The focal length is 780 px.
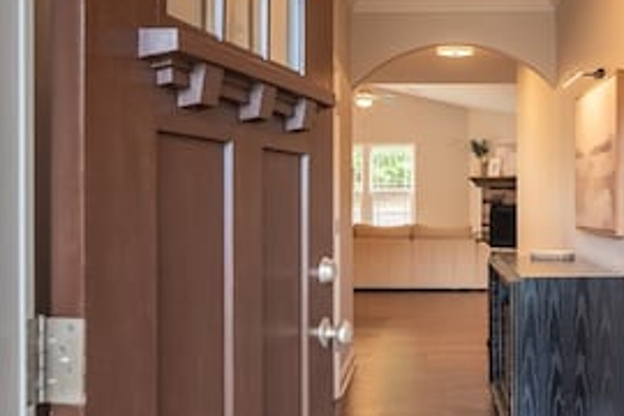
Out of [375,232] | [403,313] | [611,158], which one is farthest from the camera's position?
[375,232]

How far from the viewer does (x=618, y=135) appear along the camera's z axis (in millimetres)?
3420

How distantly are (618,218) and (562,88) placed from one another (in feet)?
6.03

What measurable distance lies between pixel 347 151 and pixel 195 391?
4442 millimetres

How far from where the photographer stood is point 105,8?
0.98 metres

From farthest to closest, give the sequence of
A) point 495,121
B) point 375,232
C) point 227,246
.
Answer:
point 495,121
point 375,232
point 227,246

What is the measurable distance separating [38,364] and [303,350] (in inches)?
31.2

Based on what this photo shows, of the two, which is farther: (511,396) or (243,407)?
(511,396)

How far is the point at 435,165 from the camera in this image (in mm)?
13914

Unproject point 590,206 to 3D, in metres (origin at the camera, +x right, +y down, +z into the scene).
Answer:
(1.52, -0.01, 4.06)

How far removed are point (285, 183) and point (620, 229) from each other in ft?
7.94

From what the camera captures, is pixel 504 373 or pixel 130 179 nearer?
pixel 130 179

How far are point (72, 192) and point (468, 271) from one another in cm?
1004

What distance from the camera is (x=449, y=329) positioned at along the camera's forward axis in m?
7.33

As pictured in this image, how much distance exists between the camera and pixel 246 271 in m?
1.36

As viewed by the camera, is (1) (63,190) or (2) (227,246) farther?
(2) (227,246)

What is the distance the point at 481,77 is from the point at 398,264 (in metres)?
3.48

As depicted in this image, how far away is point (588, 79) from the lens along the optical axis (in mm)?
4136

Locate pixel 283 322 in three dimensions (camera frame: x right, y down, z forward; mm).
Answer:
(-50, 223, 1546)

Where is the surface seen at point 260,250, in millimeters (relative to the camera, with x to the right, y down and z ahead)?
(-87, 76, 1420)

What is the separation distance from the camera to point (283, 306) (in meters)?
1.55

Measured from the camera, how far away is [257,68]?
131 cm

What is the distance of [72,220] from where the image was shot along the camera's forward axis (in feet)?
3.08
